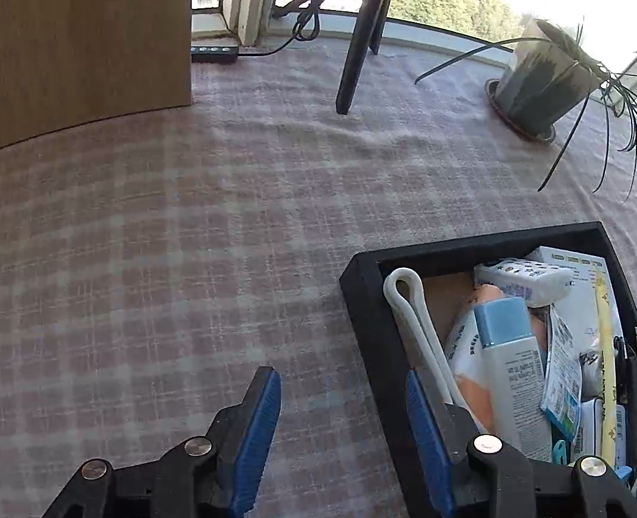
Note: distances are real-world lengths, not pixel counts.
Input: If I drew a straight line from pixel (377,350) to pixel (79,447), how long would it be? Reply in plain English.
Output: It's about 21.4 centimetres.
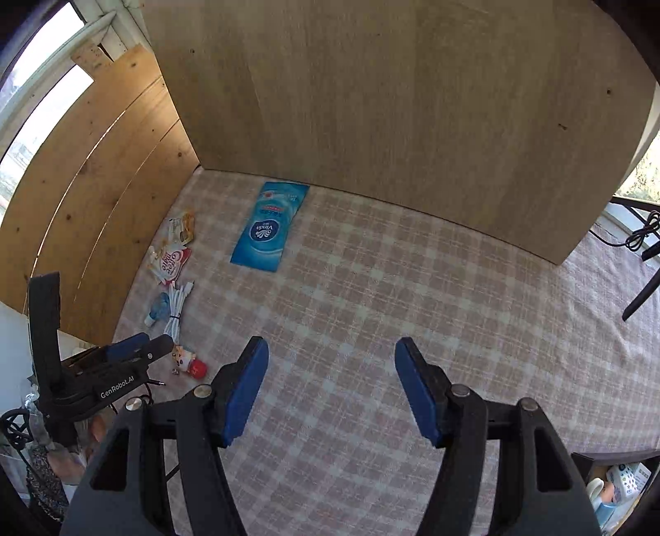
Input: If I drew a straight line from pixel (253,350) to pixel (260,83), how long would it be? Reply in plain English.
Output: It's about 25.1 centimetres.
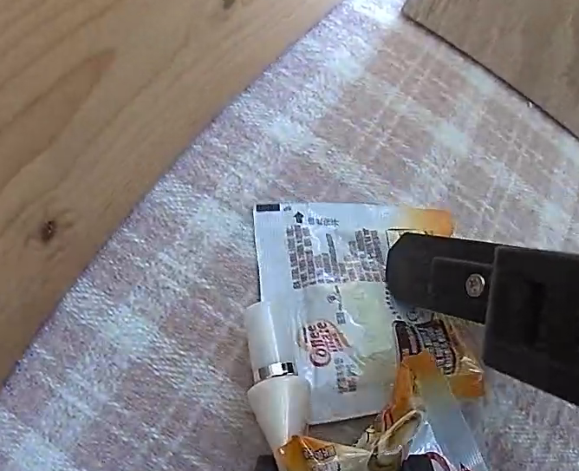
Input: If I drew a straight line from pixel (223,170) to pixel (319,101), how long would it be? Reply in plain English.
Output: It's about 4.0 centimetres.
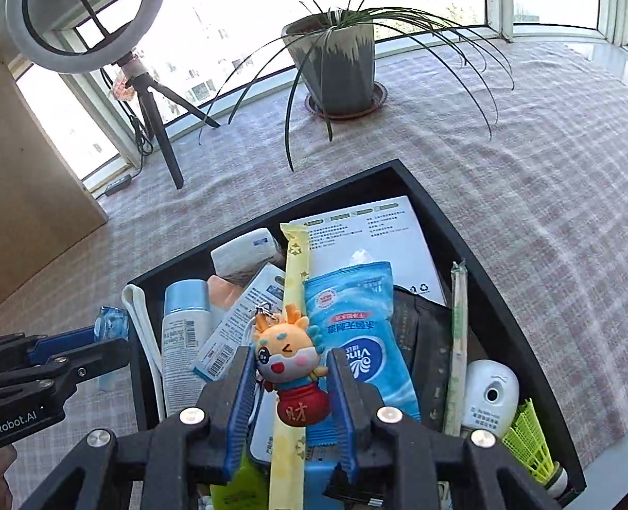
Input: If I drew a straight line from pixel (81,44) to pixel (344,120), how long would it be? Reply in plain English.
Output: It's about 43.7 centimetres.
